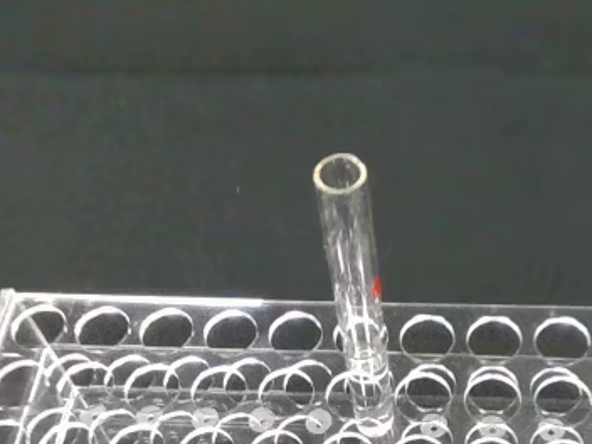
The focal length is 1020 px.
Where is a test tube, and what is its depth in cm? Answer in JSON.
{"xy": [340, 177], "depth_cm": 31.3}
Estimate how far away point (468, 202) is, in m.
0.49
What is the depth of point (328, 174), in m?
0.31
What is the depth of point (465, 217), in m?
0.49
